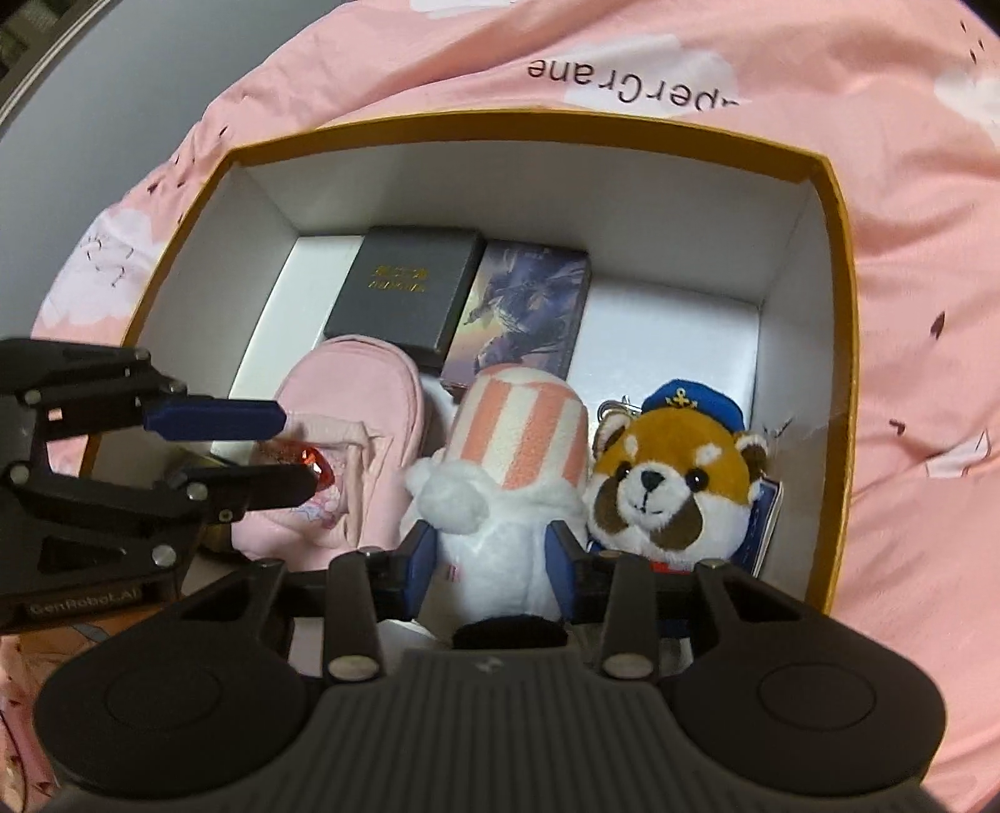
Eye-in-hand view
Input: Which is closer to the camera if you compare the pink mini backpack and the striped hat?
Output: the striped hat
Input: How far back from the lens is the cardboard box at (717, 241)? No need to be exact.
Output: approximately 18 centimetres
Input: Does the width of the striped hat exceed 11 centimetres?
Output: no
